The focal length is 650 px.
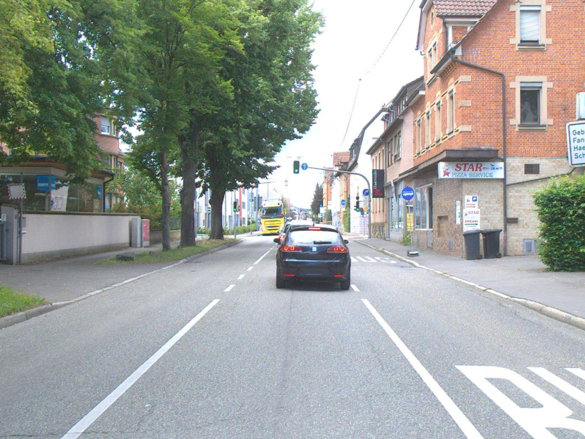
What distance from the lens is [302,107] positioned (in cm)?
4733

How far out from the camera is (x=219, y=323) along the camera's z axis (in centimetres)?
975

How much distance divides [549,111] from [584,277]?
34.4 feet

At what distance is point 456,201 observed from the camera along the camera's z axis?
26090 mm

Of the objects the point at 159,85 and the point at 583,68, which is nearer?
the point at 583,68

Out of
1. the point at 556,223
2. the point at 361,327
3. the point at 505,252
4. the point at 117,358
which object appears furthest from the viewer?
the point at 505,252

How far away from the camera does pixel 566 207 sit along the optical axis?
58.8ft

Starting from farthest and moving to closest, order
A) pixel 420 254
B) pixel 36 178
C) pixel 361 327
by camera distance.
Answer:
pixel 36 178 → pixel 420 254 → pixel 361 327

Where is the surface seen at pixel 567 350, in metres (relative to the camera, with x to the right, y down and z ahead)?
(3.46, 1.57, 8.03)

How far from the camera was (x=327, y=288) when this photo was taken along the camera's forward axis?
48.5ft

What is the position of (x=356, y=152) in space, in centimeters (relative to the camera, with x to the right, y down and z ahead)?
(734, -731, 7388)

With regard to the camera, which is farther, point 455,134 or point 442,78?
point 442,78

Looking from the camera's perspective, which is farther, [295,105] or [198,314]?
[295,105]

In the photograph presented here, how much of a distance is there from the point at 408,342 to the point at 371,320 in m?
1.79

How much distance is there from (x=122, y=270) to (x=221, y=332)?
12652 mm

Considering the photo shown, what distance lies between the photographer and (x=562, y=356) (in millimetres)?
7569

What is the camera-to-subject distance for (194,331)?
912 centimetres

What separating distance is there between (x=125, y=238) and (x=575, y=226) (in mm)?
24886

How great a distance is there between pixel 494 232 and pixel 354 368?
61.7 feet

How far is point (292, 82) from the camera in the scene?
136ft

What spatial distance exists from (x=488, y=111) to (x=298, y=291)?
14.4 metres

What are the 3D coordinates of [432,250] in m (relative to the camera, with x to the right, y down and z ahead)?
(6.75, 1.41, 30.99)

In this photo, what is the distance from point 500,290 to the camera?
1459 cm
